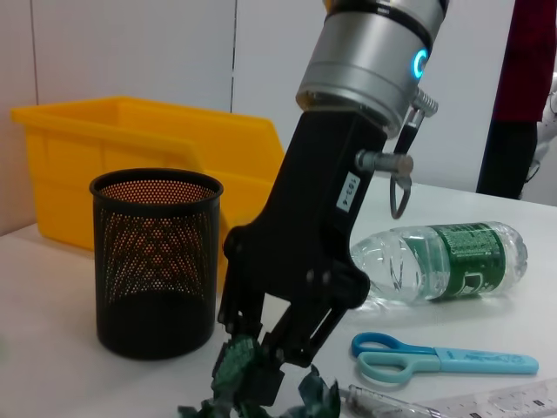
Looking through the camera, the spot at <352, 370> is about 33.6 cm away.
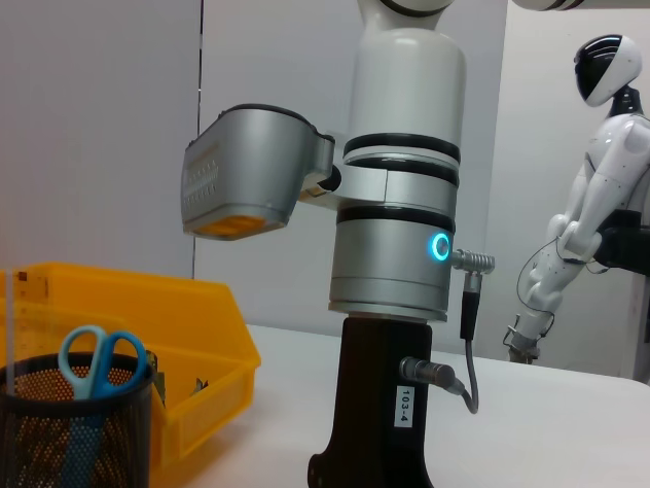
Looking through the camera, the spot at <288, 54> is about 82.1 cm away.
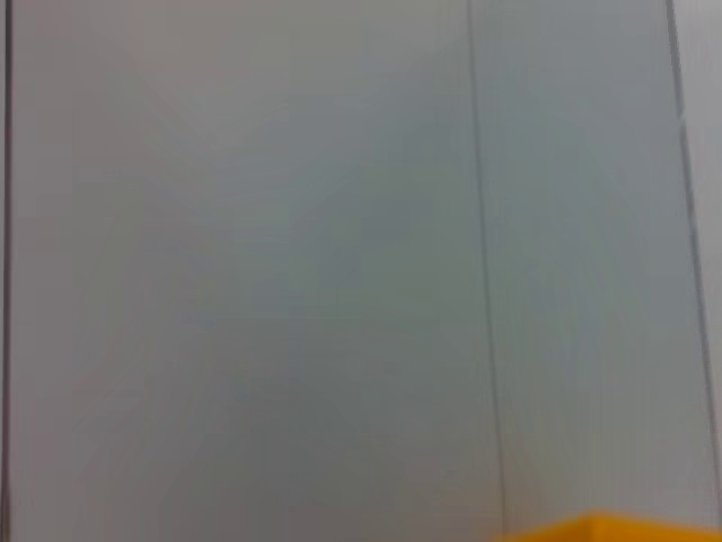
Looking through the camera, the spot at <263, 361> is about 46.4 cm away.
